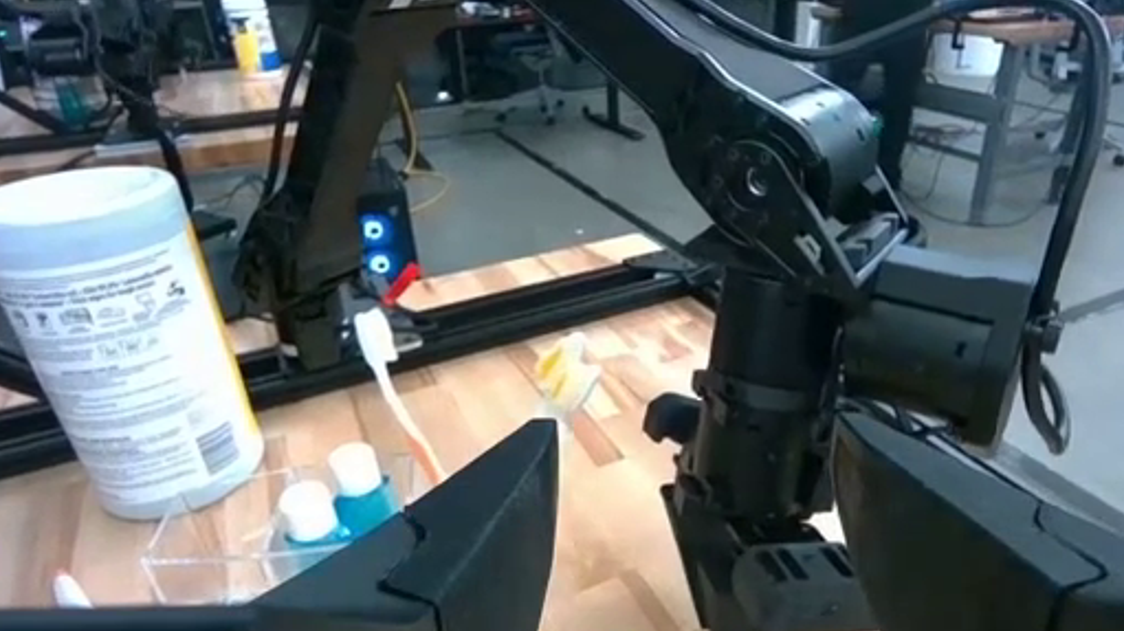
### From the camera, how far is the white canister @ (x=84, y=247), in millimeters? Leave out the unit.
392

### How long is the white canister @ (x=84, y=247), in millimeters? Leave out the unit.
213

